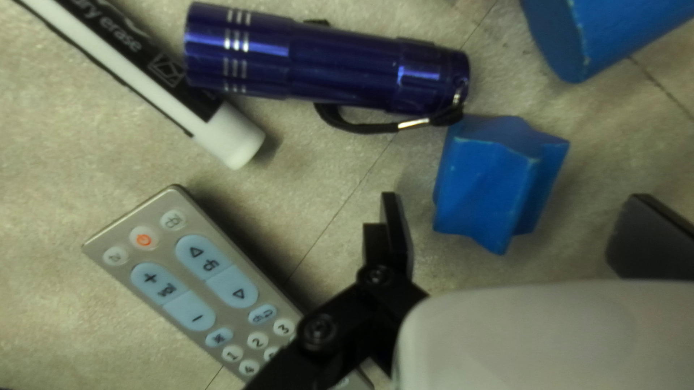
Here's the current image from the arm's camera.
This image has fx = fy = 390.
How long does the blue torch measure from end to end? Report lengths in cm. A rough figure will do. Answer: It's about 8 cm long.
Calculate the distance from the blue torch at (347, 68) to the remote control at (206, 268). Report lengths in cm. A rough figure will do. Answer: Just about 10 cm.
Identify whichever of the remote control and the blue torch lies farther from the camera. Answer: My answer is the remote control.
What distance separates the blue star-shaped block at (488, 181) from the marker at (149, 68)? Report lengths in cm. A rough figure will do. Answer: They're about 11 cm apart.
